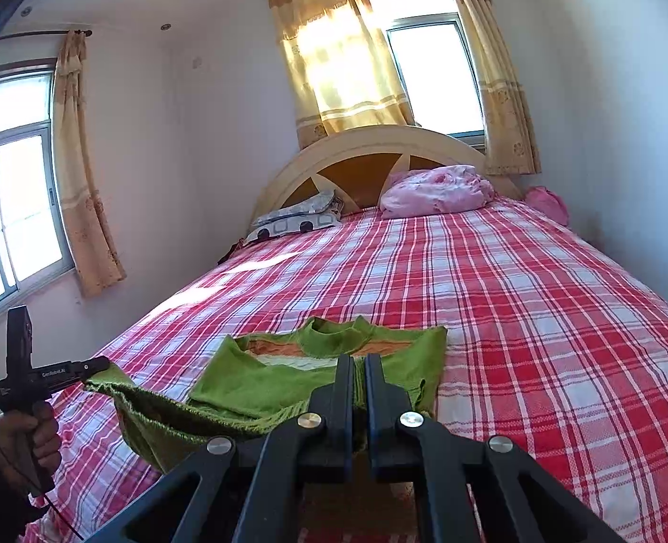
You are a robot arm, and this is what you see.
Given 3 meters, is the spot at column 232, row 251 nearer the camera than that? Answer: Yes.
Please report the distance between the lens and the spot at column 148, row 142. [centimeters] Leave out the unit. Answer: 175.7
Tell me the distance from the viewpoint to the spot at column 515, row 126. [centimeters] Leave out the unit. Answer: 132.4
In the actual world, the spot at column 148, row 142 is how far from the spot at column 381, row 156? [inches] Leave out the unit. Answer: 68.8
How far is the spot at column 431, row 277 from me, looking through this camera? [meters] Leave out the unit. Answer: 0.669
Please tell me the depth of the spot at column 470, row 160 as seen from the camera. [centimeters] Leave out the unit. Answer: 154.4
